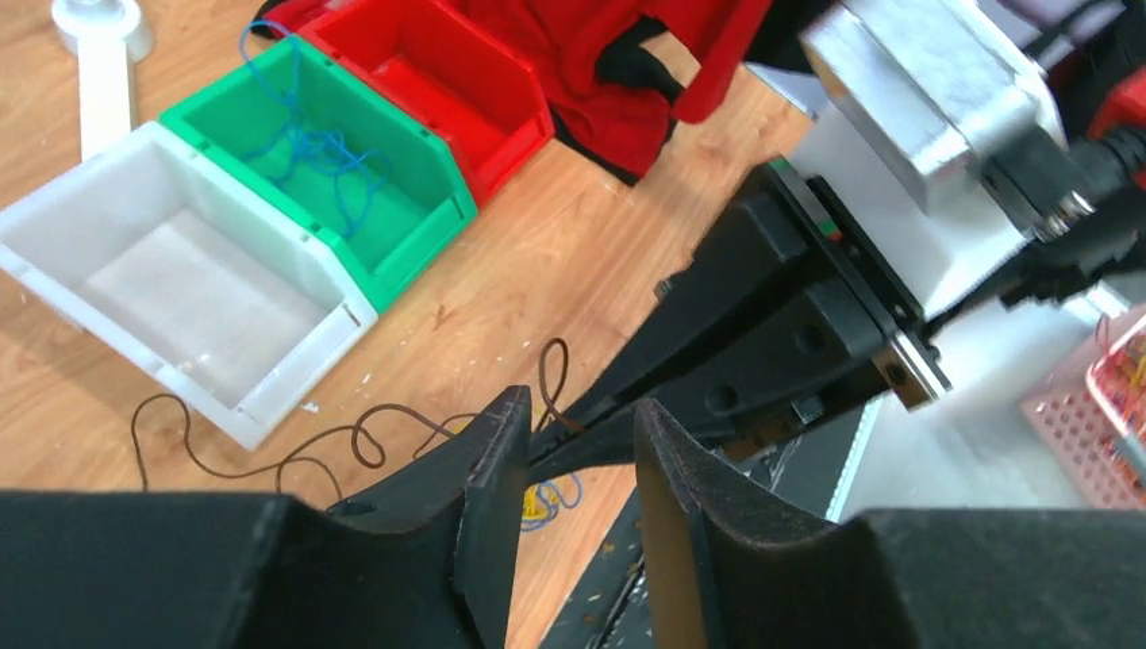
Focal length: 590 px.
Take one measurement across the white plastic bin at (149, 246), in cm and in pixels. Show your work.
True size ≈ 12.2 cm
Opposite edges: (124, 354), (245, 188)
Apparent size = √((245 - 124)² + (354 - 188)²) = 205 px
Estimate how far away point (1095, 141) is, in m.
0.105
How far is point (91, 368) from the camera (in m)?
0.373
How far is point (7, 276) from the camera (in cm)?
37.8
